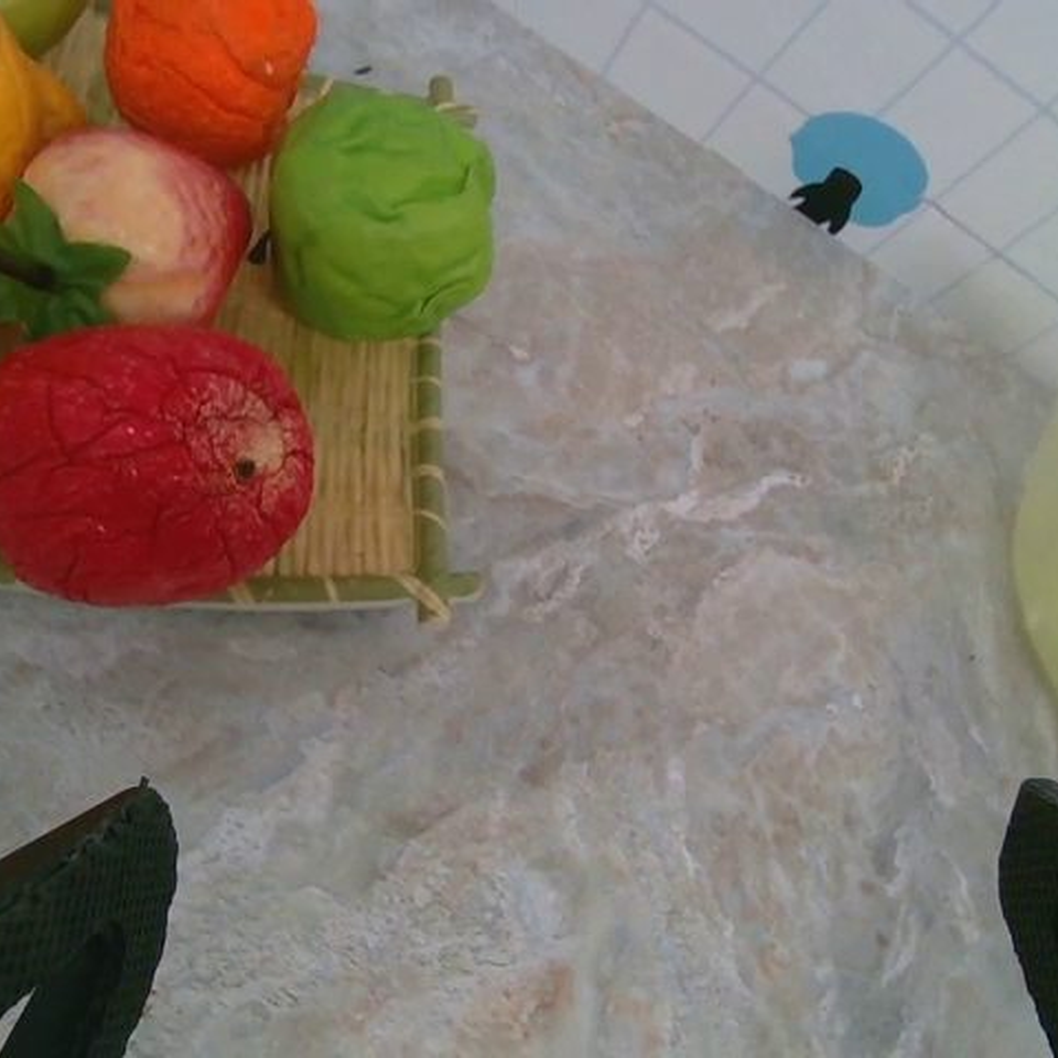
Operator: In a depth map coloured red for near and blue for far, would the orange fruit near (206,76) be redder than the red fruit near (142,461)?
Robot: no
Operator: If someone pokes the left side of the green fruit near (382,186) from the camera's perspective, does it slide closer or farther with respect to the orange fruit near (206,76)?
Robot: farther
Operator: To put the red fruit near (142,461) dead centre, is aiming the camera a bit more to the left the correct fix?
Robot: yes
Operator: If the photo were a map with north at the top, would the red fruit near (142,461) be south of the orange fruit near (206,76)?
Robot: yes
Operator: With focus locked on the orange fruit near (206,76), does the red fruit near (142,461) sit behind the focus or in front of the focus?
Robot: in front of the focus
Operator: Counting sideways only, which of the green fruit near (382,186) or the red fruit near (142,461) sits farther from the left side of the frame?
Robot: the green fruit
